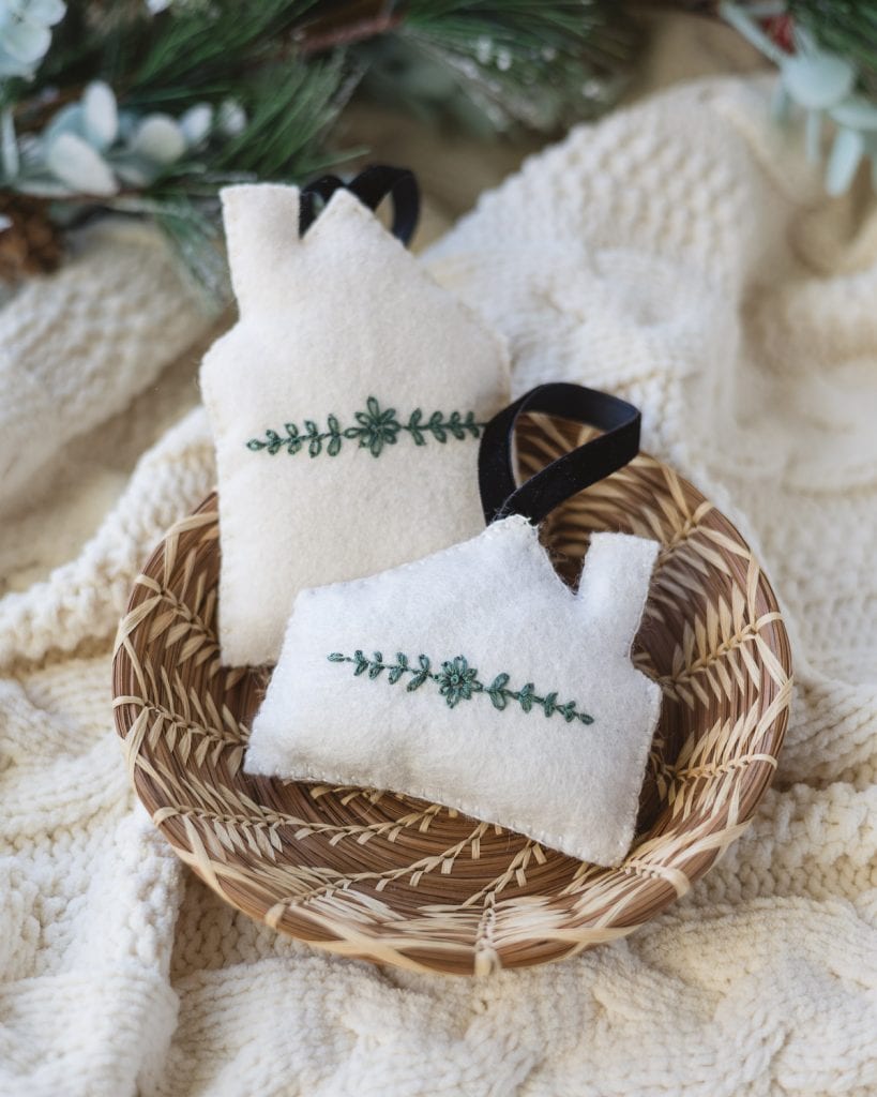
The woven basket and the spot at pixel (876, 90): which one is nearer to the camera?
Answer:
woven basket
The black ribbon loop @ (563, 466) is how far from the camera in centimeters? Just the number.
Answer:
42.9
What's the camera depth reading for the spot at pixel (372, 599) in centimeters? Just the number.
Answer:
41.5
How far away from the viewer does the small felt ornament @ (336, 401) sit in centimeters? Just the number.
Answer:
43.8
